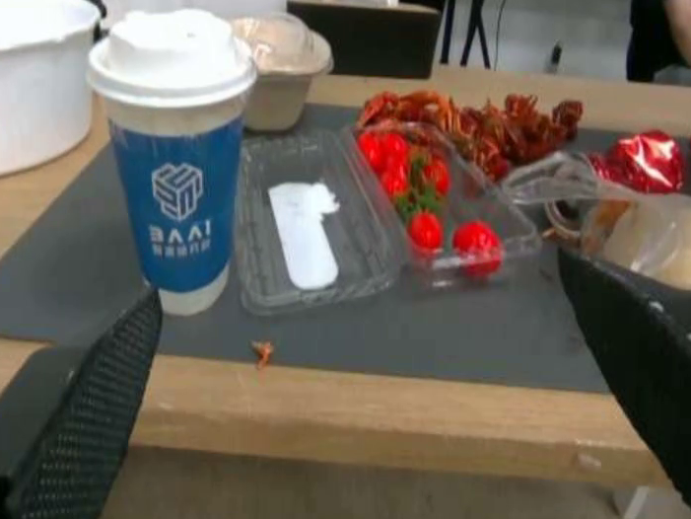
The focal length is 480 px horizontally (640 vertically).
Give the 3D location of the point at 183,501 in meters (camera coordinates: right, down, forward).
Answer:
(-0.379, 0.424, 1.109)

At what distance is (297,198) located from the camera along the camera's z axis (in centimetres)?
41.4

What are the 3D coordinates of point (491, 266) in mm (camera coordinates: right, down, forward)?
(102, 4, 345)

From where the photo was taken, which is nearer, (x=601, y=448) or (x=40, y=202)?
(x=601, y=448)

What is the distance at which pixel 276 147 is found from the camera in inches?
18.37

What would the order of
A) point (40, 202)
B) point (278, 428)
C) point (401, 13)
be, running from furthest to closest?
point (401, 13)
point (40, 202)
point (278, 428)

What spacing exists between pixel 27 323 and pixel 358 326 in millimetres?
203

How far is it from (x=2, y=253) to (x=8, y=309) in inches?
2.51

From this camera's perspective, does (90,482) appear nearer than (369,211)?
Yes

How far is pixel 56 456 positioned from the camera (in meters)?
0.073

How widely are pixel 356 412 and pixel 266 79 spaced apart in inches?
11.73

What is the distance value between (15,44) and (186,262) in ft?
0.759

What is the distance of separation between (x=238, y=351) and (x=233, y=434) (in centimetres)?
4.2

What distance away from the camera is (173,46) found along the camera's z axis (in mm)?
233

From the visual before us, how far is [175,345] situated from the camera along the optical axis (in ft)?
0.919

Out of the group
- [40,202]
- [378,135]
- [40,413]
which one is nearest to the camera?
[40,413]

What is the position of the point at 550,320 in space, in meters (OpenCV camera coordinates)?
(0.138, 0.031, 0.335)

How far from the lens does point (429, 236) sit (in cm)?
35.4

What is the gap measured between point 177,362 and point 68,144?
11.26 inches

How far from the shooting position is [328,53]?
1.753ft

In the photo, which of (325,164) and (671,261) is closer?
(671,261)

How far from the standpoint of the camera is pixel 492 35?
2.819m

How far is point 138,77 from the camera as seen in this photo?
0.227m
